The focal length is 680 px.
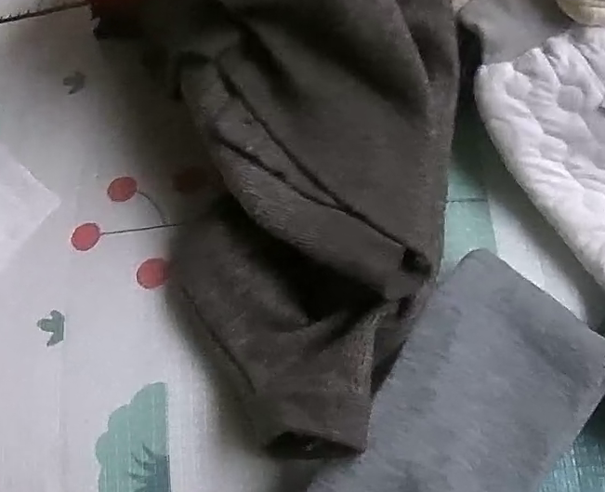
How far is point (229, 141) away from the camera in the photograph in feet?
1.39

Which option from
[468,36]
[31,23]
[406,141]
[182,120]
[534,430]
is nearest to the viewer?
[534,430]

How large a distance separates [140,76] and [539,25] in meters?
0.32

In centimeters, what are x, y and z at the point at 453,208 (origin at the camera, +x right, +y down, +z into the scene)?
(10.6, -2.7, 48.4)

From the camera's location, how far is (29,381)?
0.45 metres

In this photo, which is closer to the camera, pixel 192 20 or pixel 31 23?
pixel 192 20

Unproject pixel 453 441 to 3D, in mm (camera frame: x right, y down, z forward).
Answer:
(84, 110, 372)

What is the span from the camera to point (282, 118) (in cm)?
43.1

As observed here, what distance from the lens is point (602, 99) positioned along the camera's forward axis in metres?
0.44

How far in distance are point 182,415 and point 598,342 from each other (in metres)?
0.27

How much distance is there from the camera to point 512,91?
458 millimetres

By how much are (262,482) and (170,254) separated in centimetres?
17.2

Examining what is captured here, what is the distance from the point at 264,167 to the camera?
16.84 inches

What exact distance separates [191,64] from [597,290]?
1.033ft

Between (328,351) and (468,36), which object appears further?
(468,36)

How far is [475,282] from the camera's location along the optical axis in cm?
41.8

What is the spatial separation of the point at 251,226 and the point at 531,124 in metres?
0.20

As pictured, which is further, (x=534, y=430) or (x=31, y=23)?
(x=31, y=23)

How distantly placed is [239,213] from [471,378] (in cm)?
18.0

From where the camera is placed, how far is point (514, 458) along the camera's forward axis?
0.37m

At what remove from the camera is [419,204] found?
407 mm

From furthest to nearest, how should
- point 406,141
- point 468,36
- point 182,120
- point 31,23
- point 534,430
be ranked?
point 31,23 → point 182,120 → point 468,36 → point 406,141 → point 534,430

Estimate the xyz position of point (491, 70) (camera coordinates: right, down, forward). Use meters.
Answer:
(0.128, -0.126, 0.464)
